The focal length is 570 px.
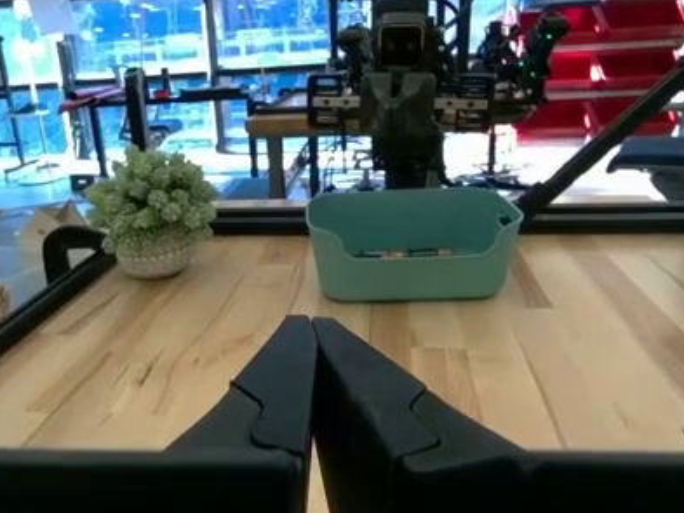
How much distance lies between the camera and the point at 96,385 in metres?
0.382

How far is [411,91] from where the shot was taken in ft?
1.724

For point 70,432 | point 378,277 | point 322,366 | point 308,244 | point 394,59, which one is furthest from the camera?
point 308,244

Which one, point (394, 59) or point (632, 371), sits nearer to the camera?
point (632, 371)

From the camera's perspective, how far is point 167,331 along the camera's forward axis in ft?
1.481

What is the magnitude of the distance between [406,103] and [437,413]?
0.491 meters

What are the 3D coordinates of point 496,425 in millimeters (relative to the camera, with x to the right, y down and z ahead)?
(90, 100, 352)

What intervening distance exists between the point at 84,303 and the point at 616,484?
52.2 cm

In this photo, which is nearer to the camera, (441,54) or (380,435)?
(380,435)

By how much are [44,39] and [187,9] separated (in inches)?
36.58

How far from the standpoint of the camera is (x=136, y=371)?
15.70 inches

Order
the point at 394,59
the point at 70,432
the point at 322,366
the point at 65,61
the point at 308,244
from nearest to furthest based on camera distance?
1. the point at 322,366
2. the point at 70,432
3. the point at 394,59
4. the point at 308,244
5. the point at 65,61

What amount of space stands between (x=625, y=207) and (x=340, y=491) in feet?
2.226

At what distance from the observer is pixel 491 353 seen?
421 mm

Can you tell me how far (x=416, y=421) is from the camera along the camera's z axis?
0.068 metres

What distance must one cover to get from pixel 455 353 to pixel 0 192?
370.1 centimetres

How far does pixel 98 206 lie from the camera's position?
562 millimetres

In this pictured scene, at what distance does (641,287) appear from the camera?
1.685ft

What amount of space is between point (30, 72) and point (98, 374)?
3.628m

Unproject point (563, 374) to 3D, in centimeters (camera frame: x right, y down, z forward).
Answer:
(14.5, 7.9, 39.9)

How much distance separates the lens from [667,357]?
41.8 centimetres

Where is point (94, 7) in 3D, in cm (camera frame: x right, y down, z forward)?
(-149.6, -151.2, 320.8)

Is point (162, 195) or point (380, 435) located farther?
point (162, 195)
